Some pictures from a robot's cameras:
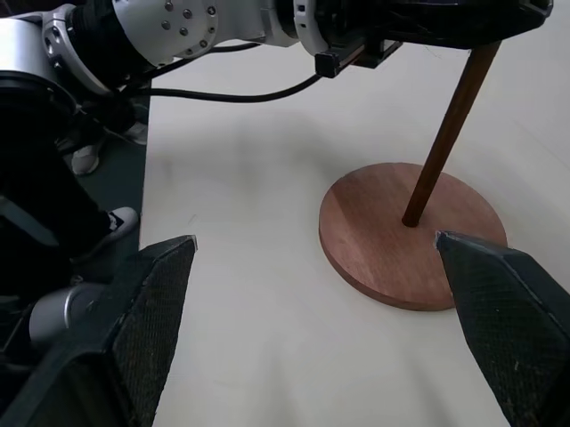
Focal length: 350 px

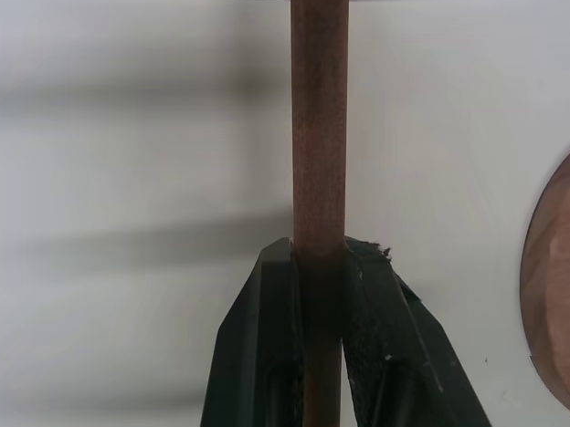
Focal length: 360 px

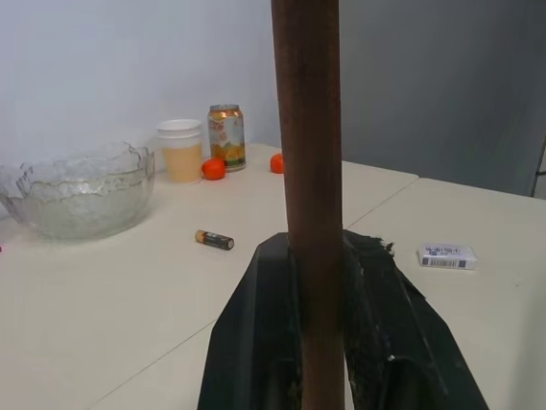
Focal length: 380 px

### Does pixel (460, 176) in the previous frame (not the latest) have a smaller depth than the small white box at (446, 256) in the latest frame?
Yes

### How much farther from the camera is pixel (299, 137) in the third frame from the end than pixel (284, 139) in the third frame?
28.6cm

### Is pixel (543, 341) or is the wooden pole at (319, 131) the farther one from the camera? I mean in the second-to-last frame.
Pixel (543, 341)

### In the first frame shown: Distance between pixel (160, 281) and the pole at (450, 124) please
18.4cm

